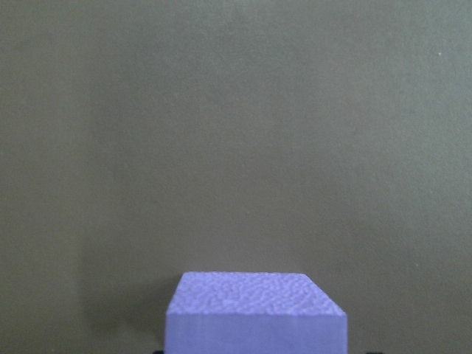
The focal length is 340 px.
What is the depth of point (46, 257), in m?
0.171
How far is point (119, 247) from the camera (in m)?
0.173
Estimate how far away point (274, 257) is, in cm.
17.7
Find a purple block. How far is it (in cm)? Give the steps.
Pixel: (220, 313)
Edge pixels: (167, 313), (344, 313)
Size in the image = 344 - 167 = 177 px
Real size ~ 5.9 cm
Depth = focal length * real size / size in the image = 340 * 5.9 / 177 = 11.3 cm
